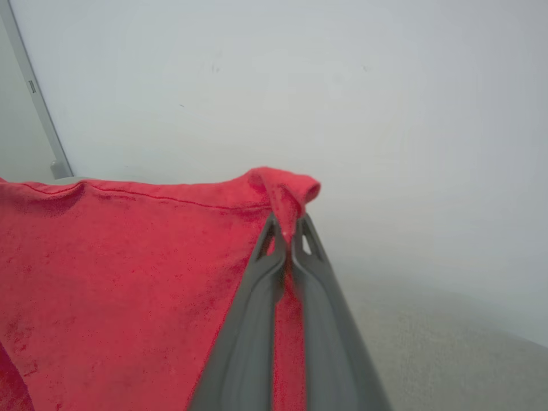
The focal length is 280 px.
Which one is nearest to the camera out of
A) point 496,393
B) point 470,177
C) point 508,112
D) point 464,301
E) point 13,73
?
point 496,393

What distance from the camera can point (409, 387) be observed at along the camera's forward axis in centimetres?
30.7

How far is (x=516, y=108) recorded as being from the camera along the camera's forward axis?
0.379m

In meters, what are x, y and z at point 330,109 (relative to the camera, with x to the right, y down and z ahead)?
(0.105, -0.177, 0.507)

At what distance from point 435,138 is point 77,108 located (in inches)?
38.98

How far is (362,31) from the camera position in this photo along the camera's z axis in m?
0.432

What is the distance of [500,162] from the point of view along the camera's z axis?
1.363 feet

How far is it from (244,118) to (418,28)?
354 millimetres

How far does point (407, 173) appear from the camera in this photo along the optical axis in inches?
19.26

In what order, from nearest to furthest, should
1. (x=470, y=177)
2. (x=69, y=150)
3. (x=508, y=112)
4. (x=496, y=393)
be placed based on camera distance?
(x=496, y=393), (x=508, y=112), (x=470, y=177), (x=69, y=150)

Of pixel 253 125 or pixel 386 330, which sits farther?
pixel 253 125

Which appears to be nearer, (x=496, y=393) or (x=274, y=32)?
(x=496, y=393)

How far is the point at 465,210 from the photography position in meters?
0.469

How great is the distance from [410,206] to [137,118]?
0.714 m

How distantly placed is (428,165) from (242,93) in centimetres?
38.6

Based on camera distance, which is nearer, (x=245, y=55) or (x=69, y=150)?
(x=245, y=55)

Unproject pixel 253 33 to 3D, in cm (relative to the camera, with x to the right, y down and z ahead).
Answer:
(-3.8, -32.2, 51.6)

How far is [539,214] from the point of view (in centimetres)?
41.7

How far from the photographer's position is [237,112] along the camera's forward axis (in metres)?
0.604

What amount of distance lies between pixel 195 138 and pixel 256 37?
28.1 centimetres

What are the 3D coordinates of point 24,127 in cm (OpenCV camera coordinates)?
(-81.1, -25.5, 90.6)

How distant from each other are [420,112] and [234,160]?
403 millimetres

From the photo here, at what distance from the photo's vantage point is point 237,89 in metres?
0.581
